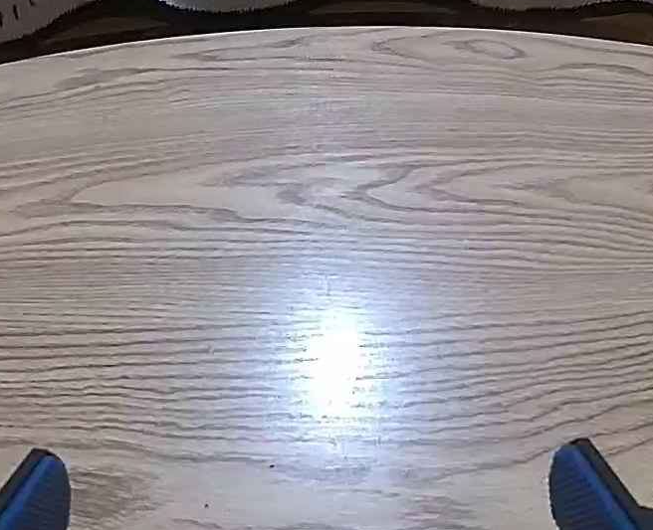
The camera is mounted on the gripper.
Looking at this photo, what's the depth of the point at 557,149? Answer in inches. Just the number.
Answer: 13.9
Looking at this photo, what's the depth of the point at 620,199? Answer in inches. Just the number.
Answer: 12.7
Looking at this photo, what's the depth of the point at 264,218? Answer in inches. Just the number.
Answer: 12.3
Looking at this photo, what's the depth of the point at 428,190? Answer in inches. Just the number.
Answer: 12.9
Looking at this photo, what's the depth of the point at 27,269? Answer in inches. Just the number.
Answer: 11.5
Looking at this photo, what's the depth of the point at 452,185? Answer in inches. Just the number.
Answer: 13.0
